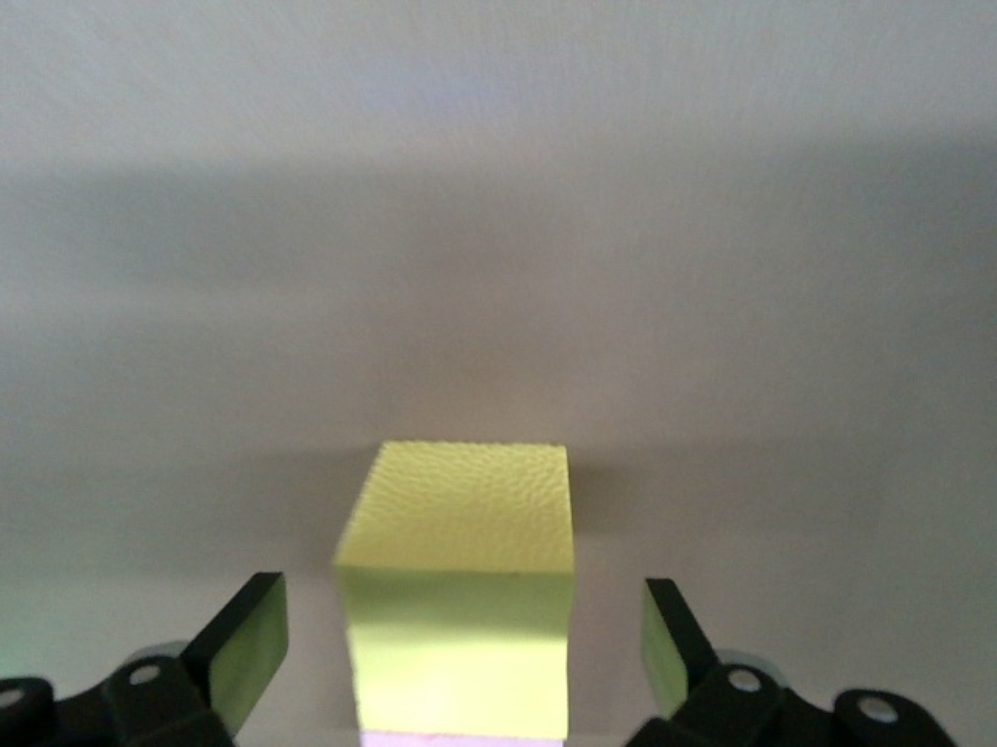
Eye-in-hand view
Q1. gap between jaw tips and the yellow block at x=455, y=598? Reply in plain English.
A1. approx 2.6 cm

